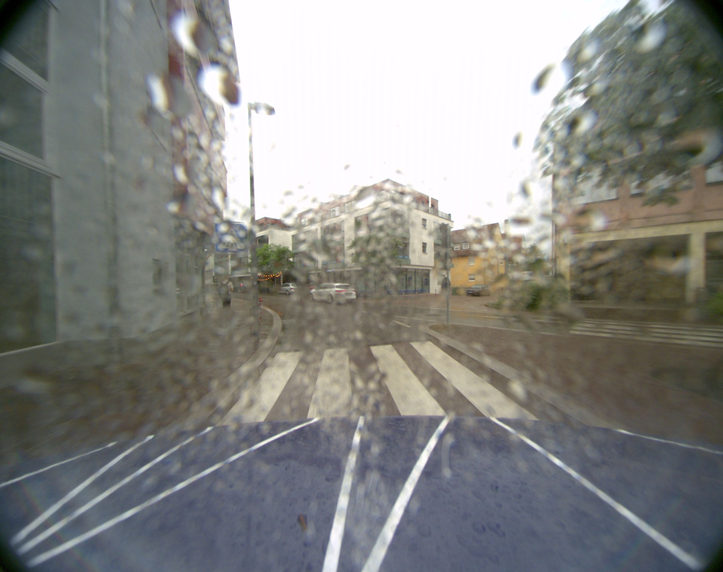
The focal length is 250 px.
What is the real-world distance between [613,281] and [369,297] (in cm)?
2126

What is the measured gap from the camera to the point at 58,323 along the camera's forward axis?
14.7 ft

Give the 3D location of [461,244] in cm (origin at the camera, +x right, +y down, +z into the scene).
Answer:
(1722, -770, 4421)

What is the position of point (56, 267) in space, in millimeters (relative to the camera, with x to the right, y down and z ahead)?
(-5391, -381, 4467)

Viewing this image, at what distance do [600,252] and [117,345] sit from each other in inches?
892

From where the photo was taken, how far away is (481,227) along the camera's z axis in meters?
45.0

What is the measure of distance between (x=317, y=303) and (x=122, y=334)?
13.9 metres

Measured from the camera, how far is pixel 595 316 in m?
10.5

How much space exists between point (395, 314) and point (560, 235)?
882 cm

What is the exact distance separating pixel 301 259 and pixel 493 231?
107ft

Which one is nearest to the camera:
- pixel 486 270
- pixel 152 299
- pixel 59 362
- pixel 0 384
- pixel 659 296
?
pixel 0 384

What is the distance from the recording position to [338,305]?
17030 millimetres

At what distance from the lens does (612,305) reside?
13.0m

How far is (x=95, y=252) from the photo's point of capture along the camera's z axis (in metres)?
4.54

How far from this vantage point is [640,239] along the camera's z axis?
10.7m

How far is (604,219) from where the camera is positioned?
11.3m

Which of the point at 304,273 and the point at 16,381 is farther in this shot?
the point at 304,273

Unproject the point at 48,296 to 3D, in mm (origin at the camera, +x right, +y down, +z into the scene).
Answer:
(-5388, 125, 4352)

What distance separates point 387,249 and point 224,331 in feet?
57.3

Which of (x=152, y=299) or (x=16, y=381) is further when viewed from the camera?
(x=152, y=299)

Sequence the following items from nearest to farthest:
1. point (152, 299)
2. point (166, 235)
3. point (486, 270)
point (152, 299) < point (166, 235) < point (486, 270)

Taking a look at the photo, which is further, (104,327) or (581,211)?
(581,211)

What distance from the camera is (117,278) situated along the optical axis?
4.60m
